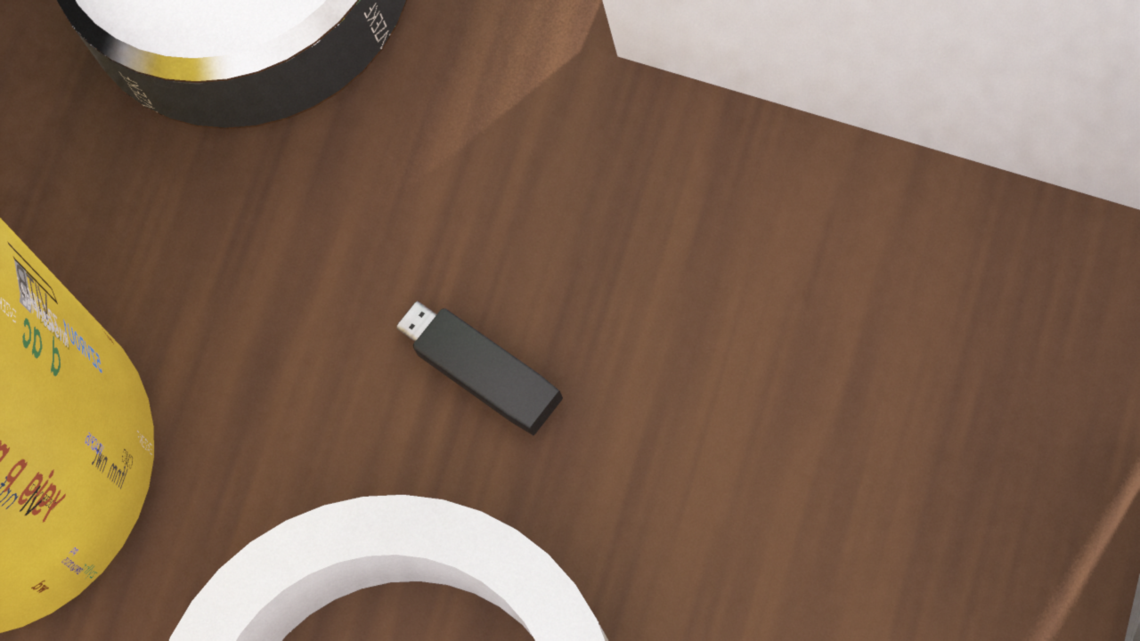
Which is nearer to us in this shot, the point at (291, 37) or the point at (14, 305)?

point at (14, 305)

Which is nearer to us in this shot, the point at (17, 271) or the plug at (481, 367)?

point at (17, 271)

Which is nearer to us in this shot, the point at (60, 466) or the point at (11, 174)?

point at (60, 466)

